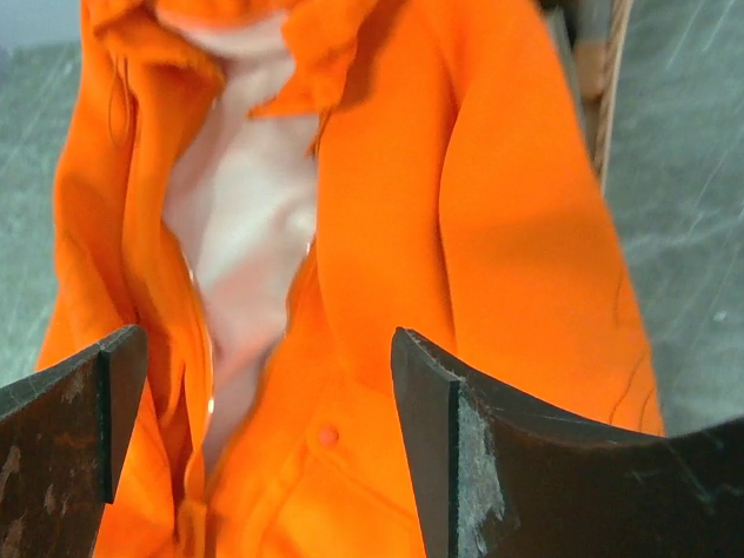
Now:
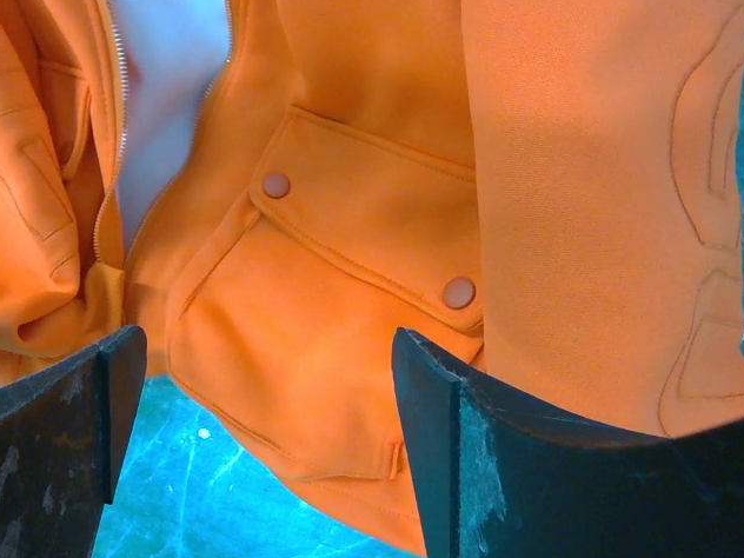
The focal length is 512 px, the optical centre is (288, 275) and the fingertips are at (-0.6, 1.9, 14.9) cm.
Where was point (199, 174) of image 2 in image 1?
[264, 420]
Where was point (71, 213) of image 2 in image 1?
[165, 459]
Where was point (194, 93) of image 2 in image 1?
[260, 358]
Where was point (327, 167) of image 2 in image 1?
[367, 425]
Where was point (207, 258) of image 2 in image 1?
[275, 495]
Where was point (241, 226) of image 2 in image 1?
[301, 468]
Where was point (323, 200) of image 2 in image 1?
[366, 450]
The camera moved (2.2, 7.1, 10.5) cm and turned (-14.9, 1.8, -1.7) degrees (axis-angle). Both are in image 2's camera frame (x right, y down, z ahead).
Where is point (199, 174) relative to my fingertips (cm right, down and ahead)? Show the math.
Match in image 1: (264, 420)
Lens distortion: small
Without the rotation = (264, 420) rotated by (14.9, -1.8, 1.7) degrees = (247, 282)
Disparity in y = 282 - 174 = 108 px
Pixels from centre = 282 - 275 = 7 px
Depth = (focal length * move down - pixels from centre * move ahead) / disparity = (512 * 7.1 - 7 * 10.5) / 108 = (3635.2 - 73.5) / 108 = 3561.7 / 108 = 33.0 cm
Right of the camera = (x - centre x) * depth / focal length = (199 - 288) * 33.0 / 512 = -5.7 cm
Down from the camera = (y - centre y) * depth / focal length = (174 - 275) * 33.0 / 512 = -6.5 cm
Offset = (right, down, depth) - fingertips = (-5.7, -6.5, 33.0) - (-0.6, 1.9, 14.9) = (-5.1, -8.4, 18.1) cm
Between the fingers? no
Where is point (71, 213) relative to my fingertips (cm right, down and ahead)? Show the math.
Match in image 1: (165, 459)
Lens distortion: small
Without the rotation = (165, 459) rotated by (14.9, -1.8, 1.7) degrees = (152, 316)
Disparity in y = 316 - 213 = 103 px
Pixels from centre = 316 - 275 = 41 px
Depth = (focal length * move down - pixels from centre * move ahead) / disparity = (512 * 7.1 - 41 * 10.5) / 103 = (3635.2 - 430.5) / 103 = 3204.7 / 103 = 31.1 cm
Right of the camera = (x - centre x) * depth / focal length = (71 - 288) * 31.1 / 512 = -13.2 cm
Down from the camera = (y - centre y) * depth / focal length = (213 - 275) * 31.1 / 512 = -3.8 cm
Offset = (right, down, depth) - fingertips = (-13.2, -3.8, 31.1) - (-0.6, 1.9, 14.9) = (-12.6, -5.7, 16.2) cm
Between the fingers? no
